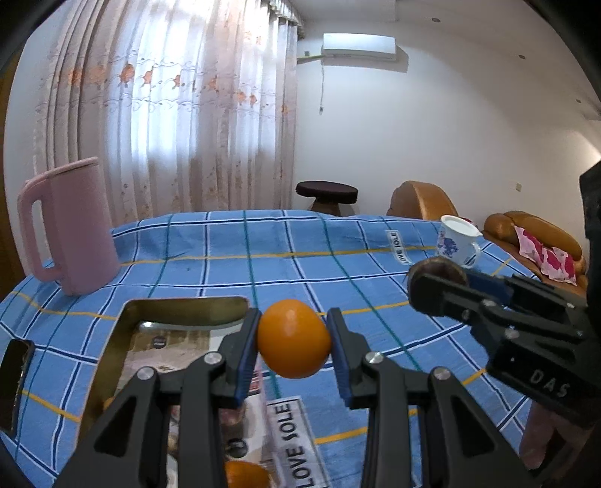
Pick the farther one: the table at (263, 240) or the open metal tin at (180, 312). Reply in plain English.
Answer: Of the table at (263, 240) and the open metal tin at (180, 312), the one sitting further away is the table.
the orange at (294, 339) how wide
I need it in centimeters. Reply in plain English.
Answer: In reality, the orange at (294, 339) is 3.3 cm wide.
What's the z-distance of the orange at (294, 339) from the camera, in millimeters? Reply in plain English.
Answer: Measured from the camera, the orange at (294, 339) is 93 mm away.
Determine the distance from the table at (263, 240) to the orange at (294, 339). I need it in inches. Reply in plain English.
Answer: The distance of the table at (263, 240) from the orange at (294, 339) is about 13.6 in.
